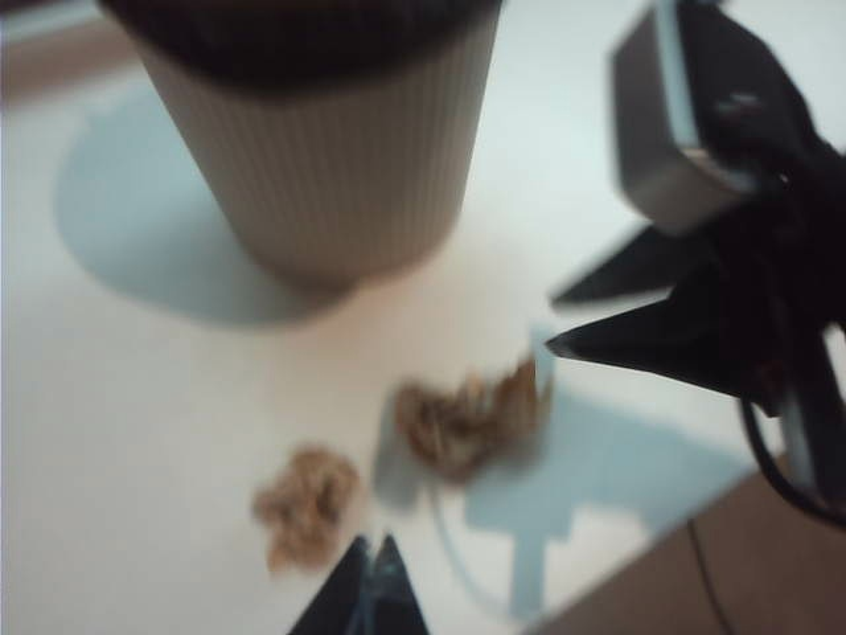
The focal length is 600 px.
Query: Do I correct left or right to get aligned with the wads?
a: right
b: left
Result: b
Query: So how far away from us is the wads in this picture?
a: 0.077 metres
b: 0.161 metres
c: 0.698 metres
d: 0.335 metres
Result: d
